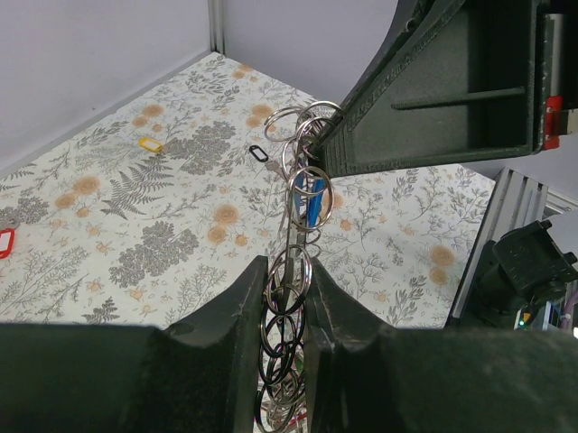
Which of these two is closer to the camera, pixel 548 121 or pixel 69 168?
pixel 548 121

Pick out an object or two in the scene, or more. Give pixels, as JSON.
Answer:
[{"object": "large thin grey metal keyring", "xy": [305, 184]}]

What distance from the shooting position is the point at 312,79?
2.709 ft

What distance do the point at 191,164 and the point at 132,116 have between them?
18.0 cm

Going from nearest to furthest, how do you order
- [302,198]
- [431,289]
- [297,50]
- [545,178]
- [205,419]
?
[205,419]
[302,198]
[431,289]
[545,178]
[297,50]

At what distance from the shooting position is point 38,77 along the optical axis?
57.0cm

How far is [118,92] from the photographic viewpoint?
2.359 ft

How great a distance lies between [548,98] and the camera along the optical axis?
0.425ft

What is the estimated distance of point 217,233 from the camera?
54.8 centimetres

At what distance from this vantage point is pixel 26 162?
0.59 m

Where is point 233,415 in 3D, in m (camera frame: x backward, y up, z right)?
(-0.066, -0.037, -0.011)

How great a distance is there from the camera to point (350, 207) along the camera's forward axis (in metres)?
0.61

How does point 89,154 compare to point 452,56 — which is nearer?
point 452,56

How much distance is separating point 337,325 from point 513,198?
2.356 ft

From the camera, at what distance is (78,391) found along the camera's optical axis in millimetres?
30

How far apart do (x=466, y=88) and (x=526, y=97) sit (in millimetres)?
21

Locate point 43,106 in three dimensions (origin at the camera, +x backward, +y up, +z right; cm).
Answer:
(-60.2, 19.9, -42.9)

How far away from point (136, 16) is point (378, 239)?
0.62m
